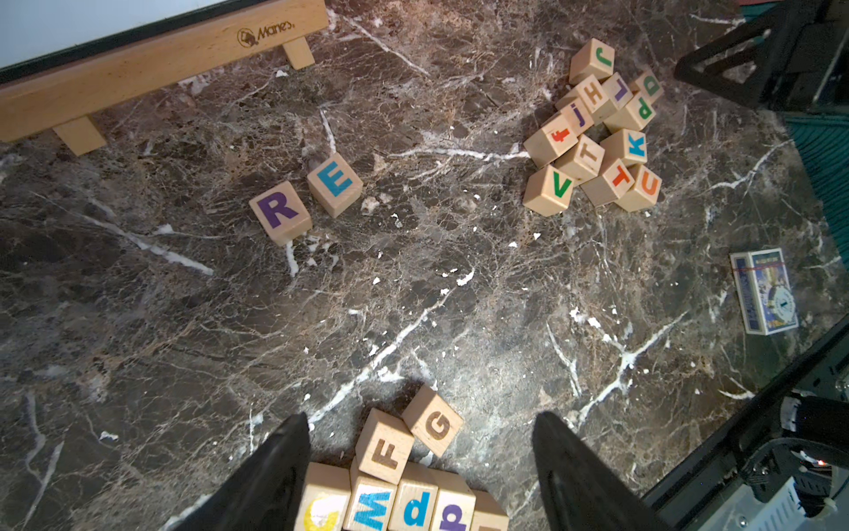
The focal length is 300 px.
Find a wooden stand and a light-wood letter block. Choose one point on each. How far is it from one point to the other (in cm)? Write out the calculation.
Wooden stand: at (234, 30), depth ≈ 18.0 cm
Light-wood letter block: at (278, 207), depth ≈ 20.2 cm
Offset in the image plane ≈ 9.9 cm
Depth offset = 20.2 − 18.0 = 2.2 cm
Straight-line distance = √(offset in the image plane² + depth offset²) = √(9.9² + 2.2²) = 10.1 cm
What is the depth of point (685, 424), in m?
0.312
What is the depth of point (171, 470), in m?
0.193
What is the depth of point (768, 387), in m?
0.351
